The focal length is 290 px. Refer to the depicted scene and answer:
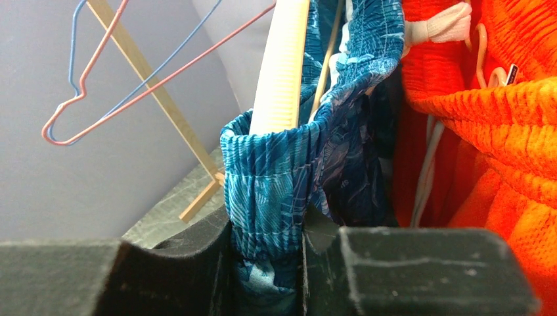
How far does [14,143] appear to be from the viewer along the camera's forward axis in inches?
20.56

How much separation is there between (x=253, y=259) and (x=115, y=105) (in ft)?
2.179

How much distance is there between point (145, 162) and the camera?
731mm

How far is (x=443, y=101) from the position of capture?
141 millimetres

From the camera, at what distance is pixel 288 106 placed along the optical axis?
100mm

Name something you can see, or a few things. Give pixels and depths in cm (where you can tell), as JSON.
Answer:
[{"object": "bright orange shorts", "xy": [499, 131], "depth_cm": 11.4}, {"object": "cream hanger", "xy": [282, 66]}]

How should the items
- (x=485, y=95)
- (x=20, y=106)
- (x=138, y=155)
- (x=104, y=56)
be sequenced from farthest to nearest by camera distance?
(x=138, y=155) → (x=104, y=56) → (x=20, y=106) → (x=485, y=95)

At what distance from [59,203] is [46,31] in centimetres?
34.9

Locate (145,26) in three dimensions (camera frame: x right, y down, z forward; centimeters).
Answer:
(-30.3, -28.4, 61.8)

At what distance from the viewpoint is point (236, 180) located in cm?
8.7

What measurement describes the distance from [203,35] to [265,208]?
0.751 meters

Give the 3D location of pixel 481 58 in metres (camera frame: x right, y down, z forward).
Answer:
(0.128, -0.063, 0.183)

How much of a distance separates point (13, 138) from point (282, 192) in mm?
661

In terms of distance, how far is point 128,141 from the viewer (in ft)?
2.228

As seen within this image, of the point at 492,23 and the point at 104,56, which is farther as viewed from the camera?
the point at 104,56

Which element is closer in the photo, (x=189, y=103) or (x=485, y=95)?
(x=485, y=95)

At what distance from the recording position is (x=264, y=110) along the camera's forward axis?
0.099m

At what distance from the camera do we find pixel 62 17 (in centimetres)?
51.0
